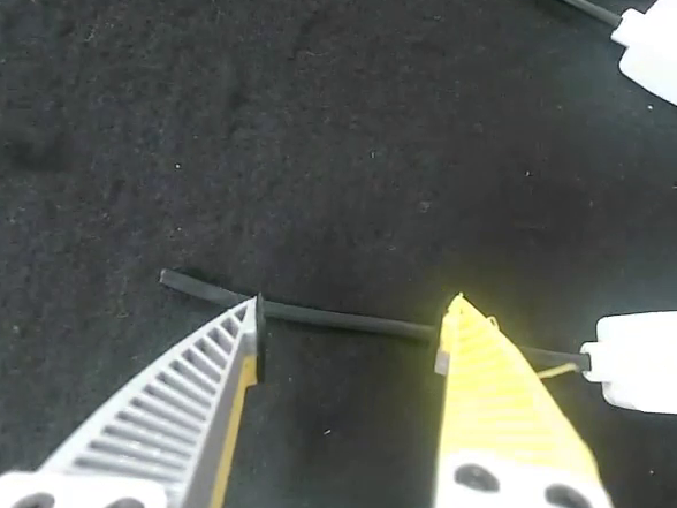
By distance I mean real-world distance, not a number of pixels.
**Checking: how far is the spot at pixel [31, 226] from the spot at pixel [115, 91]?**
Around 5 cm.

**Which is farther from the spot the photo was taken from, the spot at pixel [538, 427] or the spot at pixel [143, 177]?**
The spot at pixel [143, 177] is more distant.

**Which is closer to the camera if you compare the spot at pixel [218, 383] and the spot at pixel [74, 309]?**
Going with the spot at pixel [218, 383].

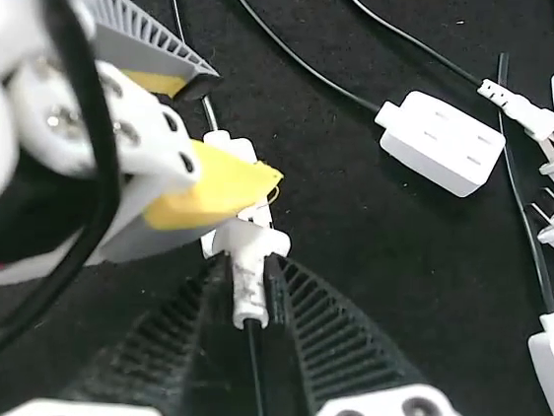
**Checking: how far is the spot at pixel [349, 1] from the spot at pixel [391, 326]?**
Around 17 cm.

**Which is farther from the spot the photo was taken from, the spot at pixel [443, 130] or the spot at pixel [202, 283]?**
The spot at pixel [443, 130] is more distant.

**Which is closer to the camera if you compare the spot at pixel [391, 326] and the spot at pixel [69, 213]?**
Going with the spot at pixel [69, 213].

